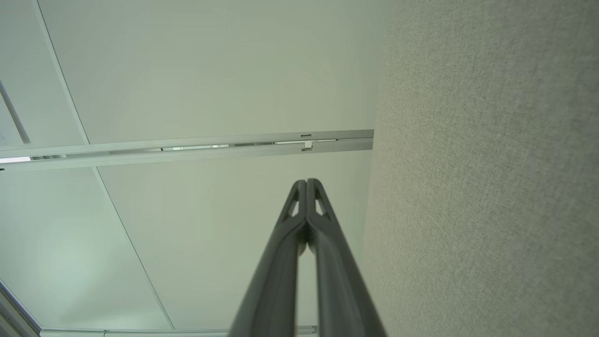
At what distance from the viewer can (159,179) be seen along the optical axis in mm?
764

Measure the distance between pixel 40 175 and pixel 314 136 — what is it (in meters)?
0.927

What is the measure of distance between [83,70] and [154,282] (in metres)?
0.817

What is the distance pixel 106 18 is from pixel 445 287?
90.4cm

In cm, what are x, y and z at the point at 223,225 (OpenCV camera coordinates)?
(-27.8, 21.5, 85.1)

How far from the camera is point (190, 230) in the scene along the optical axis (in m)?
0.849

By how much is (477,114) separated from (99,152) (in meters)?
0.948

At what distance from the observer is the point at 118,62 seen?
0.632m

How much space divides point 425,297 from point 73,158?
100.3 cm

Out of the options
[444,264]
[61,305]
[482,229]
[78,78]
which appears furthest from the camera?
[61,305]

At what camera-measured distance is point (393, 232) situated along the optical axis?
29.1 centimetres

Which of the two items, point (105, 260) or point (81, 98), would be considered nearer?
point (81, 98)

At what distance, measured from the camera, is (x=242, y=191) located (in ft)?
2.628

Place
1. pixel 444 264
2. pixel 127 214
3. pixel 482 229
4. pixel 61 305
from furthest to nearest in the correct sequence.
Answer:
pixel 61 305
pixel 127 214
pixel 444 264
pixel 482 229

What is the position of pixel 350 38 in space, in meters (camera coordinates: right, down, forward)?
(0.145, -0.362, 0.637)

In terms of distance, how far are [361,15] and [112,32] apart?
68.1 centimetres

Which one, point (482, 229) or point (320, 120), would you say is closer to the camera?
point (482, 229)

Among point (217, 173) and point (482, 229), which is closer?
point (482, 229)

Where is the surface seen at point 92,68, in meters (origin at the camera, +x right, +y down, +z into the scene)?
(-0.589, -0.285, 0.633)

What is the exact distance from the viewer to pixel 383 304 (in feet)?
1.109

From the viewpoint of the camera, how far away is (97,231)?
2.697 feet

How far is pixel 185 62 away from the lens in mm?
640

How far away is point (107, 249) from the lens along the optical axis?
85.5 centimetres
